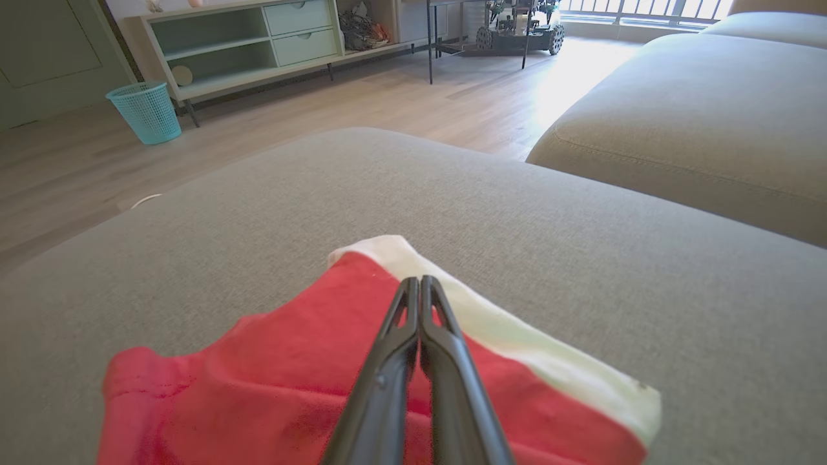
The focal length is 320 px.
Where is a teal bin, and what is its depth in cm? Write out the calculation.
Location: (145, 110)
Edges: (125, 120), (172, 105)
Apparent span = √((172 − 125)² + (120 − 105)²) = 49 px
Real span ≈ 22.5 cm
Depth = focal length × real span / apparent span = 320 × 22.5 / 49 = 146.9 cm
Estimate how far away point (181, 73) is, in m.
1.707
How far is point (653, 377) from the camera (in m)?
0.146
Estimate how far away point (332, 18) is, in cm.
205.0
